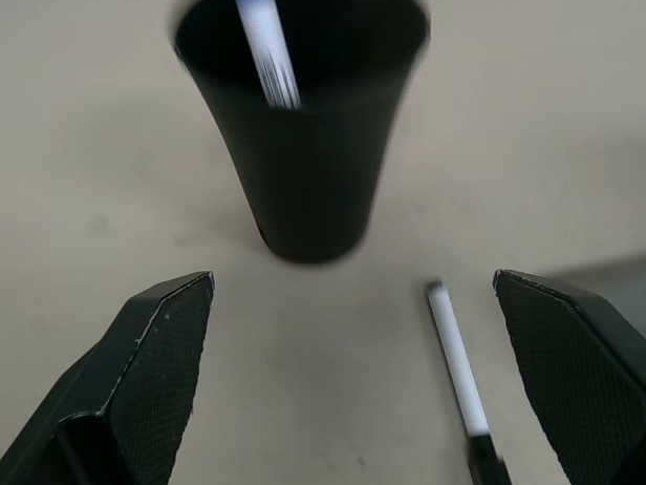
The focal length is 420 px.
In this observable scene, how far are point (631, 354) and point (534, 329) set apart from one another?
2.4 centimetres

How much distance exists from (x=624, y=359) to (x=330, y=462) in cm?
13.1

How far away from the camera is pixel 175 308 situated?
0.08m

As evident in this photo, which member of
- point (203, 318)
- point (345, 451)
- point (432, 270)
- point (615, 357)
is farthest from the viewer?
point (432, 270)

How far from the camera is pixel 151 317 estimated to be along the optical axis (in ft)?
0.23

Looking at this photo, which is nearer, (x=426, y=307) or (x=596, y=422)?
(x=596, y=422)

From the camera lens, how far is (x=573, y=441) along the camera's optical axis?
72mm

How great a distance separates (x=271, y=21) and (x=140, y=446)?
137 mm

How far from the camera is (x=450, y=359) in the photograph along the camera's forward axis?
18.7 cm

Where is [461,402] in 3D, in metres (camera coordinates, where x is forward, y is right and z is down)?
(0.178, 0.061, 0.070)

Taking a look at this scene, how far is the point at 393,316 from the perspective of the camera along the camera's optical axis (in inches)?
8.07

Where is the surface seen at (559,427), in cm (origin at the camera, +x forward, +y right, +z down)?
(7.6, 4.4, 3.5)

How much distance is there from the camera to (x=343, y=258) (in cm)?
22.2

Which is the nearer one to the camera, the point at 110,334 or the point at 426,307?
the point at 110,334

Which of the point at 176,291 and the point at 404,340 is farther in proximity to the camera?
the point at 404,340

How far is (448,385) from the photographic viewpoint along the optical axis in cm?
18.6

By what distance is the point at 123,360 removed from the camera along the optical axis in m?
0.06

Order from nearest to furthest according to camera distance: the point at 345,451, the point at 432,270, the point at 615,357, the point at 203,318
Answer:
the point at 615,357 < the point at 203,318 < the point at 345,451 < the point at 432,270

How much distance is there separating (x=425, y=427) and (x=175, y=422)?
0.434ft

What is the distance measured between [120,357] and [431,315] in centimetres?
16.8

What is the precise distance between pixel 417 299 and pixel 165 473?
0.522 feet

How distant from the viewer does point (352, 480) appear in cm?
16.3

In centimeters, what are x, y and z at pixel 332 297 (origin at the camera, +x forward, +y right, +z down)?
(21.0, 0.5, 2.8)
